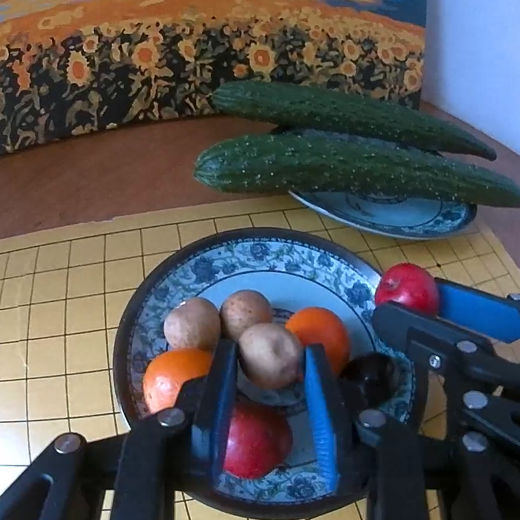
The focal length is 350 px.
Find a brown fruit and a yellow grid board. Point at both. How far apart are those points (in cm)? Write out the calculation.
Brown fruit: at (270, 350), depth ≈ 11.3 cm
Yellow grid board: at (8, 337), depth ≈ 14.8 cm
Difference in the image plane ≈ 14.4 cm
Depth difference = 14.8 - 11.3 = 3.5 cm
Total distance = √(difference in the image plane² + depth difference²) = √(14.4² + 3.5²) = 14.8 cm
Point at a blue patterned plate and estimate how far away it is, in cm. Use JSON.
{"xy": [298, 271], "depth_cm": 19.5}
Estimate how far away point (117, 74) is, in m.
0.255
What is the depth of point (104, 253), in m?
0.192
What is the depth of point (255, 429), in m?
0.112
